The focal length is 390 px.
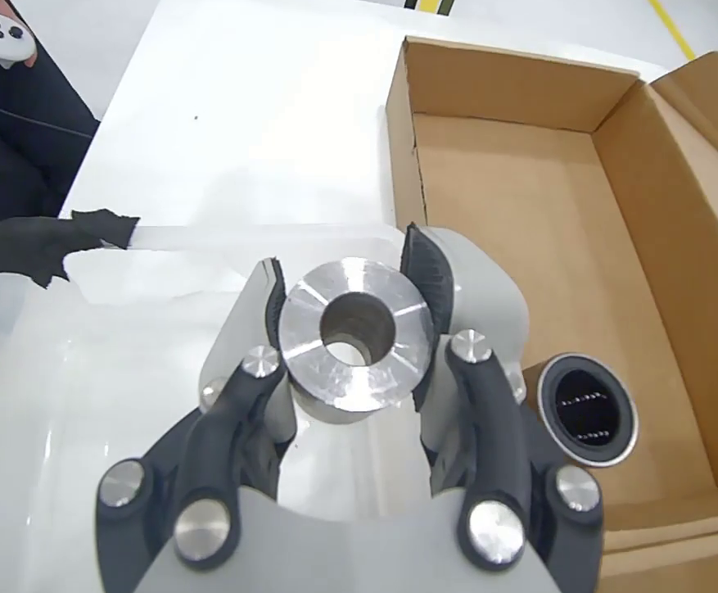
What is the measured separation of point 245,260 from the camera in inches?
10.08

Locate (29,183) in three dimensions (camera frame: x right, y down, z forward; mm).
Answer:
(-451, -151, 510)

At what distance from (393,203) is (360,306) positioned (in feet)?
0.648

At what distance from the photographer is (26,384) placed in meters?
0.203

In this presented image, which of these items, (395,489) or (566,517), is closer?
(566,517)

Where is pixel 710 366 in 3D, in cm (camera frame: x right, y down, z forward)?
(23.3, 4.8, 24.8)

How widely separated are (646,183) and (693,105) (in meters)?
0.107

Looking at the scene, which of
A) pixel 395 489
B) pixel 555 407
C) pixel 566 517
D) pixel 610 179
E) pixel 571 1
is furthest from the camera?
pixel 571 1

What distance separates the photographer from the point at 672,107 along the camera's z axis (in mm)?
311

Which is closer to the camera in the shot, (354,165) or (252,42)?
(354,165)

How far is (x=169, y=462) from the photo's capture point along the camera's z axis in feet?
0.256

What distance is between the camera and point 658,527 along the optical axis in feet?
0.547

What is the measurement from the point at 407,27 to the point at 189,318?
14.30 inches

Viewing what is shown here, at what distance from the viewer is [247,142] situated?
297mm

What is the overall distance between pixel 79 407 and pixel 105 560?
7.18 inches

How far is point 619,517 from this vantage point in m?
0.200

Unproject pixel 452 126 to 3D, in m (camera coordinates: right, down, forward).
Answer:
(0.080, -0.148, 0.327)

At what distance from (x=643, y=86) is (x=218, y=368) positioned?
0.387 meters

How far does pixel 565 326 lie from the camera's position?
0.270 m

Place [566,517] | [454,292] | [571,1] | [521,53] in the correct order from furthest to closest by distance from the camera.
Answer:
[571,1] → [521,53] → [454,292] → [566,517]

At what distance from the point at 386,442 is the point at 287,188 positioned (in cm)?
18.6

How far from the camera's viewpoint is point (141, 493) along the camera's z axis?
0.070 meters

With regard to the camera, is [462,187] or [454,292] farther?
[462,187]
